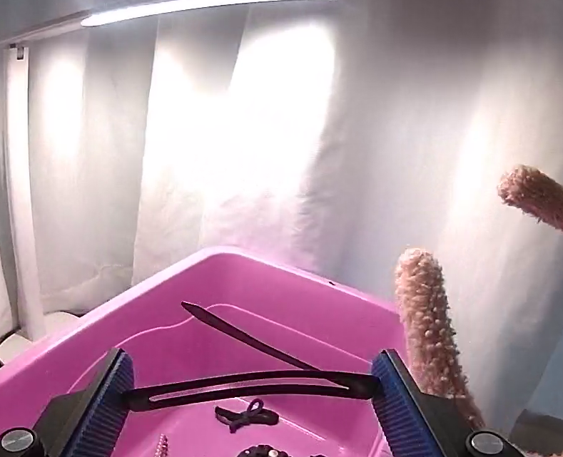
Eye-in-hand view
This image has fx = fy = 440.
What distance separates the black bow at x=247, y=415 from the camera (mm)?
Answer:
483 mm
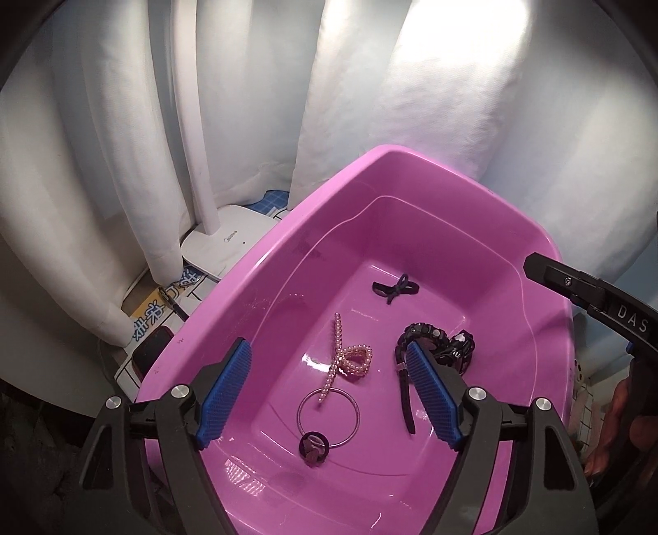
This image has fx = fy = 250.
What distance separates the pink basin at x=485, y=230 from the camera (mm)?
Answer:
269 mm
